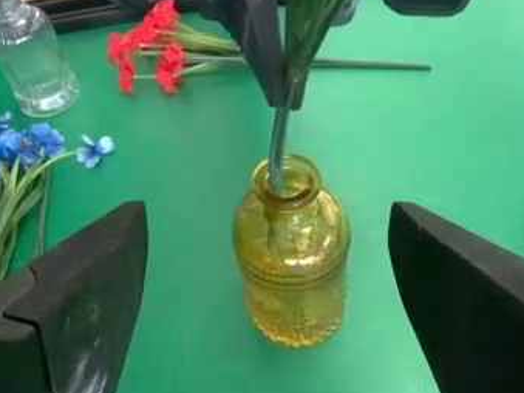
Input: distance camera the amber vase
Round it.
Output: 0.25 m
Input: Edge to edge, how wide is the amber vase? Round it.
Output: 0.06 m
